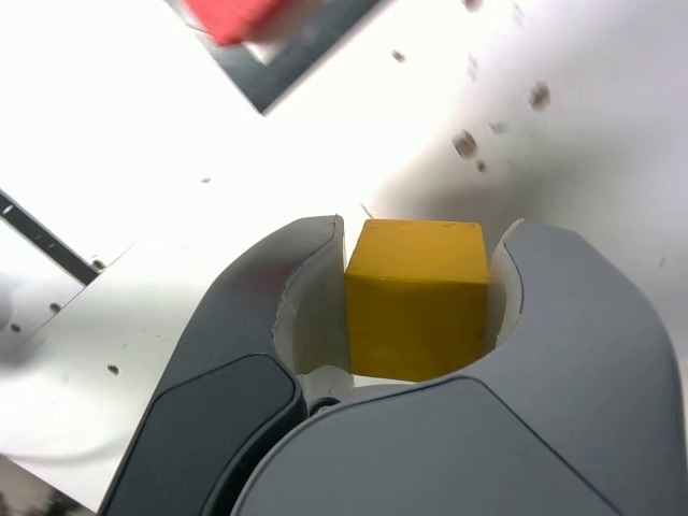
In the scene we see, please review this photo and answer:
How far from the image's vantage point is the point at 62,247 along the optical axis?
28.6cm

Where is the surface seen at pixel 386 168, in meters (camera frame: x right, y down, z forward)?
(0.025, -0.049, 0.228)

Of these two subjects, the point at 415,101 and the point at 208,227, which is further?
the point at 208,227

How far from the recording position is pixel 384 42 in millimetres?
198

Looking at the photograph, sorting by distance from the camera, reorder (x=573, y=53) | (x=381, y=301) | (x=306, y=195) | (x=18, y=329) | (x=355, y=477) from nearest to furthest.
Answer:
1. (x=355, y=477)
2. (x=381, y=301)
3. (x=573, y=53)
4. (x=306, y=195)
5. (x=18, y=329)

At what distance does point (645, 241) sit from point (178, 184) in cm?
26.8

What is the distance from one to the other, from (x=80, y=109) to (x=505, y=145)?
0.767 feet

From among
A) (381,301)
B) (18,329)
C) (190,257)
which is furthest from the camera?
(18,329)

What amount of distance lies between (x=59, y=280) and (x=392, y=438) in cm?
32.4

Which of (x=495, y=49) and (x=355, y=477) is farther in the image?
(x=495, y=49)

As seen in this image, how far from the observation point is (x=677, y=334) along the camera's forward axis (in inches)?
10.10

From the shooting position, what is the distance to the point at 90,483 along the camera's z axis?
44.4cm

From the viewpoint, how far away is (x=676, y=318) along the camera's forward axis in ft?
0.823

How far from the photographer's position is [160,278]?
0.289 metres

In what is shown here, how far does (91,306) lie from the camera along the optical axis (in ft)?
1.019

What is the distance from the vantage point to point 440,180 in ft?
0.747

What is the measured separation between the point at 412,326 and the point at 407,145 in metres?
0.132

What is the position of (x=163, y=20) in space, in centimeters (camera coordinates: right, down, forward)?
(-8.7, -11.8, 20.6)

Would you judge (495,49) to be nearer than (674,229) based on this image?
Yes

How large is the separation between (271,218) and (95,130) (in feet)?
0.368

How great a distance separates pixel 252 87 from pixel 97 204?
0.131 m

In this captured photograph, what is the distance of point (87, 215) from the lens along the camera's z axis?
0.270m

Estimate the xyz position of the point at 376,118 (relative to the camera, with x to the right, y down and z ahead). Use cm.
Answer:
(1.9, -7.2, 21.6)
